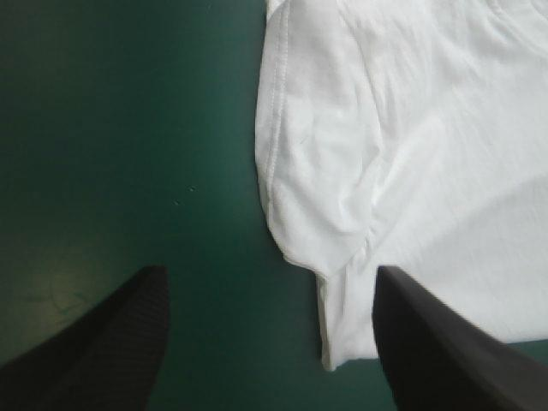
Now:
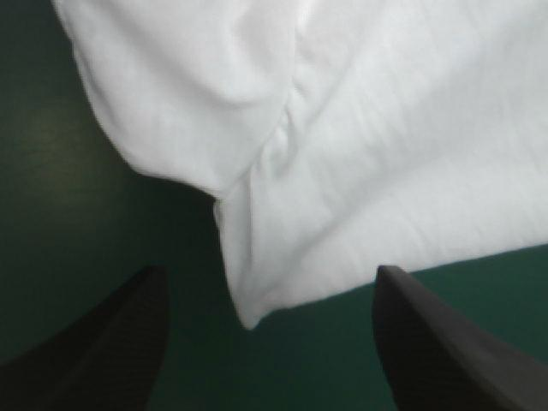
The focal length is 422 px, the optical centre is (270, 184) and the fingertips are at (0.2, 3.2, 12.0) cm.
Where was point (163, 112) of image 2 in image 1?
[308, 233]
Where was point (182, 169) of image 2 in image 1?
[313, 261]
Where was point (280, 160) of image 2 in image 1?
[361, 263]
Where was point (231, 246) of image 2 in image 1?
[330, 308]
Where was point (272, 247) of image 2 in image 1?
[352, 311]
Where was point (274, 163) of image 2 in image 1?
[358, 264]
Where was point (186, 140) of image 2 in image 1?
[317, 248]
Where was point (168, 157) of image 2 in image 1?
[307, 255]
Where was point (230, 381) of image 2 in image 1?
out of view
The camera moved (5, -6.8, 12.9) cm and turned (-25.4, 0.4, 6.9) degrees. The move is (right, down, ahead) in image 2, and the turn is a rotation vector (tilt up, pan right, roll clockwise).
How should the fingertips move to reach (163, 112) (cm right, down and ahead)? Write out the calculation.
Match in image 1: (308, 233)
Lens distortion: small
With the camera's turn undone = (308, 233) rotated by (25.4, -0.4, -6.9) degrees = (301, 36)
Parallax in x = 301 − 163 = 138 px
Pixels from centre = 301 − 270 = 31 px
Depth = (focal length × move right − pixels from centre × move ahead) / parallax = (422 × 5 − 31 × 12.9) / 138 = (2110 − 399.9) / 138 = 1710.1 / 138 = 12.4 cm
Right of the camera = (x − centre x) × depth / focal length = (163 − 270) × 12.4 / 422 = -3.1 cm
Down from the camera = (y − centre y) × depth / focal length = (112 − 184) × 12.4 / 422 = -2.1 cm
Offset = (right, down, depth) − fingertips = (-3.1, -2.1, 12.4) − (0.2, 3.2, 12.0) = (-3.3, -5.3, 0.4) cm
Is that point where the fingertips would close? no
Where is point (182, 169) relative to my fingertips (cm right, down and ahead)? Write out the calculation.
Match in image 1: (313, 261)
Lens distortion: small
With the camera's turn undone = (313, 261) rotated by (25.4, -0.4, -6.9) degrees = (308, 65)
Parallax in x = 308 − 182 = 126 px
Pixels from centre = 308 − 270 = 38 px
Depth = (focal length × move right − pixels from centre × move ahead) / parallax = (422 × 5 − 38 × 12.9) / 126 = (2110 − 490.2) / 126 = 1619.8 / 126 = 12.9 cm
Right of the camera = (x − centre x) × depth / focal length = (182 − 270) × 12.9 / 422 = -2.7 cm
Down from the camera = (y − centre y) × depth / focal length = (169 − 184) × 12.9 / 422 = -0.5 cm
Offset = (right, down, depth) − fingertips = (-2.7, -0.5, 12.9) − (0.2, 3.2, 12.0) = (-2.9, -3.7, 0.9) cm
Is that point where the fingertips would close? no
